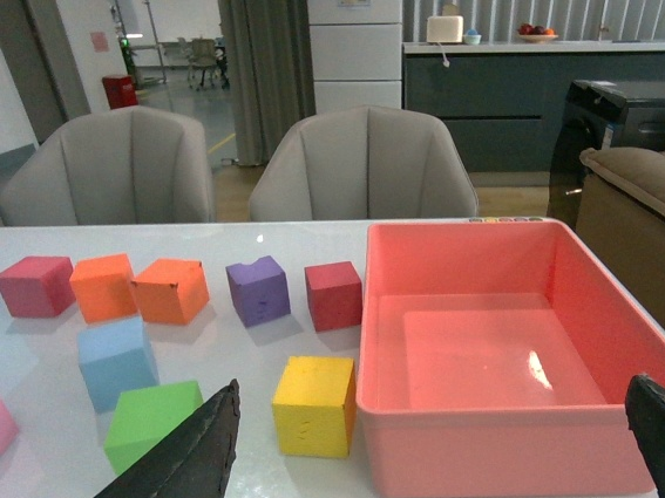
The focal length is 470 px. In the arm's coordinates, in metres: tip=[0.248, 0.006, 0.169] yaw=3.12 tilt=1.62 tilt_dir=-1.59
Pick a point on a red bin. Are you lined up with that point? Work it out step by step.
Red bin: pixel (516, 463)
Where the gripper would land if lowered vertically: below the image
Gap right in the image ≈ 0.087 m
Gap up in the image ≈ 0.164 m
Image right, in the arm's axes = (cos(yaw), sin(yaw)) = (cos(3.12), sin(3.12)) = (-1.000, 0.022)
Image up, in the arm's axes = (-sin(yaw), cos(yaw)) = (-0.022, -1.000)
Move = gap right · image right + gap up · image up = 0.087 · (-1.000, 0.022) + 0.164 · (-0.022, -1.000) = (-0.091, -0.162) m
New position = tip + move = (0.248, 0.006) + (-0.091, -0.162) = (0.157, -0.156) m
Distance to move = √((-0.091)² + (-0.162)²) = 0.186 m
Lined up (within 0.02 m)? 0.186 ≥ 0.02, so no
